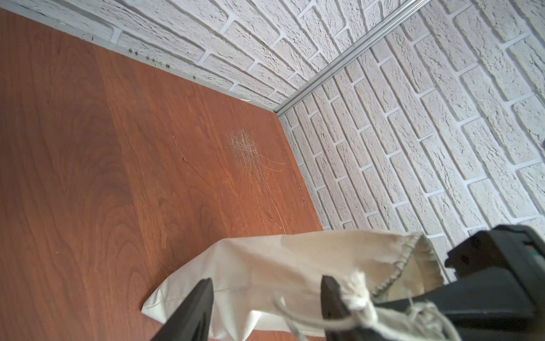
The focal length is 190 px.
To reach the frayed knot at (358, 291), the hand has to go right.
